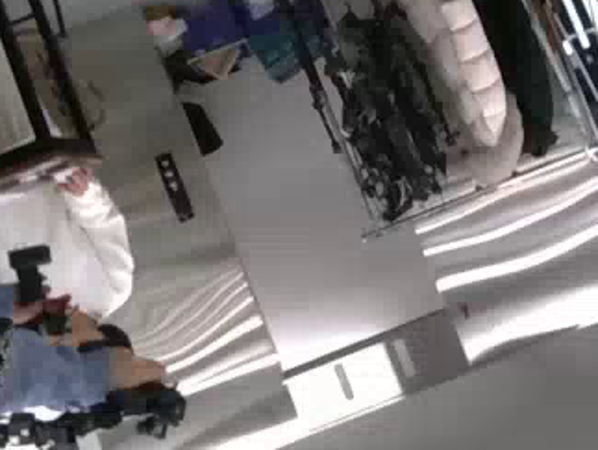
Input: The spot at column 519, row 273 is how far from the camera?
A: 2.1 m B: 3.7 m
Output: B
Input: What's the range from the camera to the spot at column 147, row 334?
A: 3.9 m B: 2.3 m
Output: A
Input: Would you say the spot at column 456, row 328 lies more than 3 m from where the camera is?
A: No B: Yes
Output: B
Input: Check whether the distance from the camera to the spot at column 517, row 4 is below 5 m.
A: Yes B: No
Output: A
